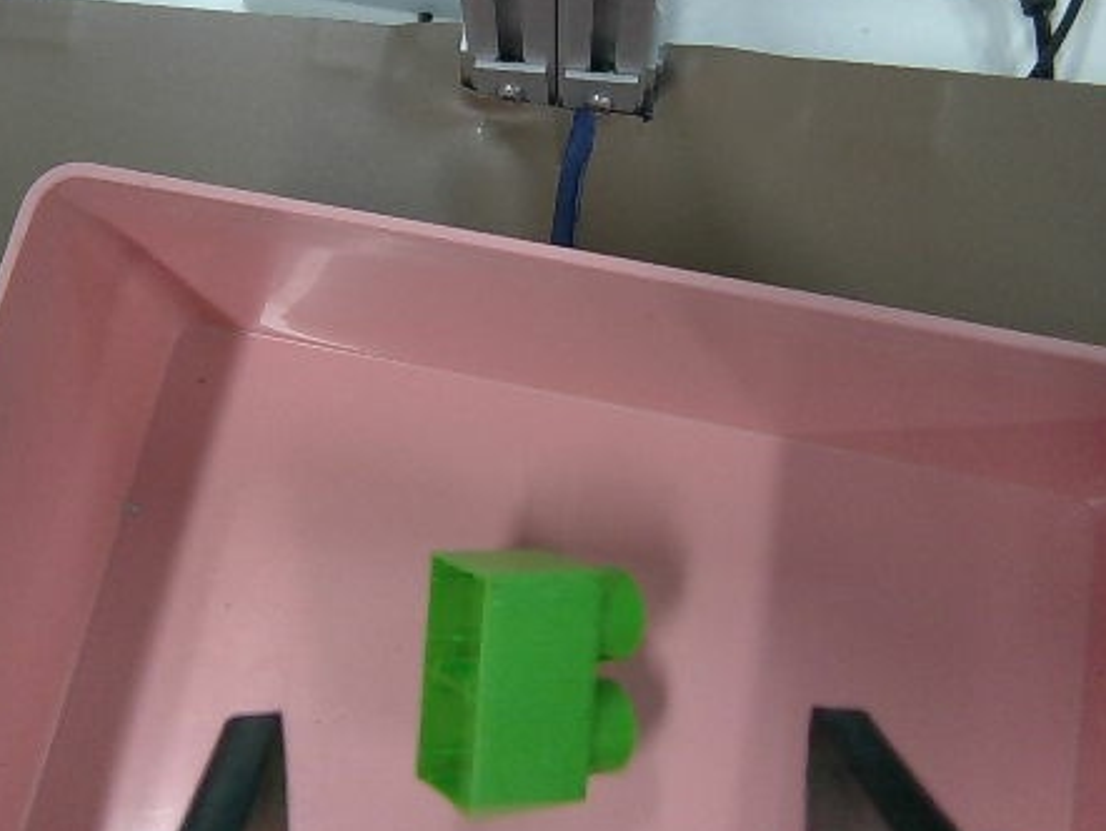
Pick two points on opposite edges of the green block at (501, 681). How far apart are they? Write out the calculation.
True span ≈ 5.7 cm
Opposite edges: (423, 676), (620, 690)
Apparent span = √((620 − 423)² + (690 − 676)²) = 197 px
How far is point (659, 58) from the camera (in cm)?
40.8
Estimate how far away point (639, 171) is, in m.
0.408
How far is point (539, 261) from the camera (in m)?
0.291
